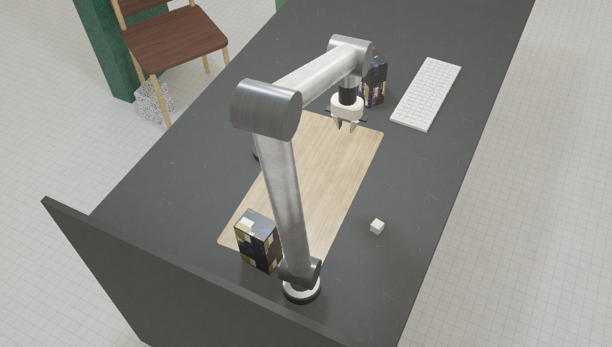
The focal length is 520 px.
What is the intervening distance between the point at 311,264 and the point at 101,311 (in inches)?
51.49

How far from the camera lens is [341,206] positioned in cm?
151.0

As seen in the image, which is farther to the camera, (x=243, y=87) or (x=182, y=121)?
(x=182, y=121)

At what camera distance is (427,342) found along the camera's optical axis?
202.6 cm

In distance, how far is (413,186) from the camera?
5.078 ft

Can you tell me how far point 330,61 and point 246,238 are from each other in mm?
524

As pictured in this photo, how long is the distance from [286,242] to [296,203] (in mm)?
151

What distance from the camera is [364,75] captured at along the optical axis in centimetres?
113.3

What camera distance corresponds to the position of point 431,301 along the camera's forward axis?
2133 millimetres

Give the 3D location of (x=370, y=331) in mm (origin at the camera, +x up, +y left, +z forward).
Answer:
(-387, -158, 1268)

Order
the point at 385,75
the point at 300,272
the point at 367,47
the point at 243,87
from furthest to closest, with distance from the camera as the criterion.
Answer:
the point at 385,75 → the point at 300,272 → the point at 367,47 → the point at 243,87

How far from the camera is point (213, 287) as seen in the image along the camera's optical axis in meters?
1.199

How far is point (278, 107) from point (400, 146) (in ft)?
3.222

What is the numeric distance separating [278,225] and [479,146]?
1.902 metres

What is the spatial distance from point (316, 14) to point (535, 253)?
1.396 metres

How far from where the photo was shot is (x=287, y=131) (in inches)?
29.98

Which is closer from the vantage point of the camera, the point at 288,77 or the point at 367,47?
the point at 288,77

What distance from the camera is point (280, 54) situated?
1973mm

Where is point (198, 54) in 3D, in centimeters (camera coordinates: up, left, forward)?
(57.4, 52.2, 250.2)

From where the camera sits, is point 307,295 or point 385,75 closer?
point 307,295

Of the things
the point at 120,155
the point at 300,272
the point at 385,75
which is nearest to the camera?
the point at 300,272

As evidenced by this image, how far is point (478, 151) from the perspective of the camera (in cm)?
264.7

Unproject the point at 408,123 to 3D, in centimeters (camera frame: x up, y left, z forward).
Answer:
(16.2, -33.7, 169.7)
